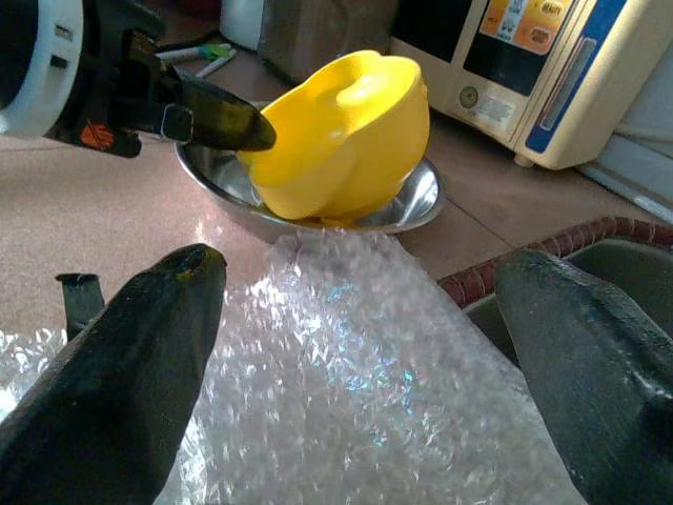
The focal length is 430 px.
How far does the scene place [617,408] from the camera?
0.200 ft

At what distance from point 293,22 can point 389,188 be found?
26.5 cm

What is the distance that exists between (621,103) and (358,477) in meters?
0.377

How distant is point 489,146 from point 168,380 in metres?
0.406

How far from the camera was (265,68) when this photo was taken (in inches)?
18.15

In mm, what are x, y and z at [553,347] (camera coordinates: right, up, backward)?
(41, -19, -78)

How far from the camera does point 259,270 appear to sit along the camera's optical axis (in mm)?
209

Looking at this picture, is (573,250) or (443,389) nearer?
(443,389)

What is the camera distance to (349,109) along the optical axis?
242mm

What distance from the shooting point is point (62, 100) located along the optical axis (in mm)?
137

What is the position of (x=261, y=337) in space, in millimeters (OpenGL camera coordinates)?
(-25, -30, -143)

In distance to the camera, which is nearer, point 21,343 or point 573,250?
point 21,343

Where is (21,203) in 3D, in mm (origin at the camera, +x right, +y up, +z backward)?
(-162, 23, -214)

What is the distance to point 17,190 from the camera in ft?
0.728

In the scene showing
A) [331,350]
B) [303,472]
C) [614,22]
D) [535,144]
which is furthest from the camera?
[535,144]

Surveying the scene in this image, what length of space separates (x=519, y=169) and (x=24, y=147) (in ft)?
1.264

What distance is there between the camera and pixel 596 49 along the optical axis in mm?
304

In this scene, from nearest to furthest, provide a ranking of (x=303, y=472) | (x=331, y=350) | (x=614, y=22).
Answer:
(x=303, y=472) < (x=331, y=350) < (x=614, y=22)

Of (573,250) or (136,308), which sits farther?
(573,250)

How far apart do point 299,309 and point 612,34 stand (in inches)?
12.20

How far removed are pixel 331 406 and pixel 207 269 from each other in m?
0.063

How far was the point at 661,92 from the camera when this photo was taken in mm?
405

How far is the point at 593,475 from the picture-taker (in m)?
0.066
